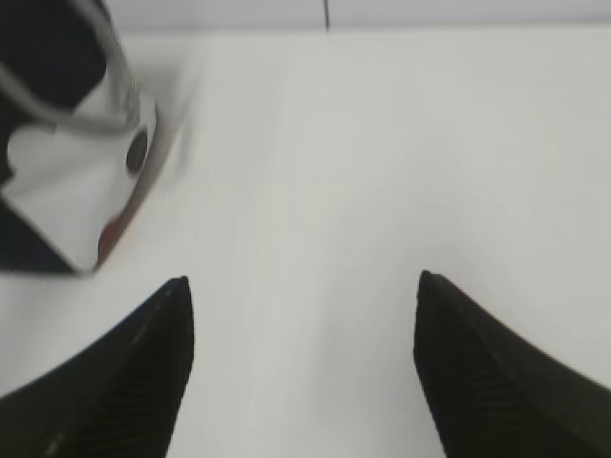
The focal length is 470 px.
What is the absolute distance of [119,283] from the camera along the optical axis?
40.2cm

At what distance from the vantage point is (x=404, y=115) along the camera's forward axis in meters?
0.492

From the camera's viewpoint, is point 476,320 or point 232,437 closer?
point 476,320

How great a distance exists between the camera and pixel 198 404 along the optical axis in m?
0.331

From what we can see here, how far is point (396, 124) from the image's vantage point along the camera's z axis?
486mm

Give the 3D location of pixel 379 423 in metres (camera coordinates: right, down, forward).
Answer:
(0.047, 0.139, 0.310)

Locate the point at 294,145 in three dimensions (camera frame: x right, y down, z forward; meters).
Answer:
(-0.014, -0.069, 0.485)

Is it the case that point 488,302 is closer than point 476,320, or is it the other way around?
point 476,320

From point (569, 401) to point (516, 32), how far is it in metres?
0.574

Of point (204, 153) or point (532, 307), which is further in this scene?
point (204, 153)

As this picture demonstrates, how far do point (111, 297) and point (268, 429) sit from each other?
176 mm

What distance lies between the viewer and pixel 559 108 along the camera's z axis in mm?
471

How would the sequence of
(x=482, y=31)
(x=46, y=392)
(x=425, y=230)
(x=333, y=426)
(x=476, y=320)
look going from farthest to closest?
1. (x=482, y=31)
2. (x=425, y=230)
3. (x=333, y=426)
4. (x=476, y=320)
5. (x=46, y=392)

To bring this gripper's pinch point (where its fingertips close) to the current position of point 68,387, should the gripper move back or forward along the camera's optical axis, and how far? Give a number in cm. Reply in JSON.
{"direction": "back", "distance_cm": 4.8}

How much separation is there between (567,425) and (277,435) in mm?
285

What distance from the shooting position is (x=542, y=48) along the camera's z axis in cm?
52.9

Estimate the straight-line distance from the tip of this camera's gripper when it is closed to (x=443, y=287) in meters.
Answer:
0.036

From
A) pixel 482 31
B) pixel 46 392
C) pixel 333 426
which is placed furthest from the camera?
pixel 482 31

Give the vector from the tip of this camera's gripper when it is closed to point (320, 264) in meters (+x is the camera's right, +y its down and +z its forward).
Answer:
(0.012, 0.019, 0.271)

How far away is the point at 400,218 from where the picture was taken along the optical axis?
0.413 meters

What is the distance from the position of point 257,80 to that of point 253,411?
37.2 cm

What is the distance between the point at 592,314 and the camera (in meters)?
0.338

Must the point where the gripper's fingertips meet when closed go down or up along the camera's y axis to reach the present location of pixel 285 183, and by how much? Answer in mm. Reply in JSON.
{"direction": "up", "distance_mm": 53}

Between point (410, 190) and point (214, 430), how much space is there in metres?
0.256

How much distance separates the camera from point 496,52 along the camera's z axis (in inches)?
20.97

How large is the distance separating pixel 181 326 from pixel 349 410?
242mm

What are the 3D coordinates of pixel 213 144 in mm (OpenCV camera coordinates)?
(-100, -71, 498)
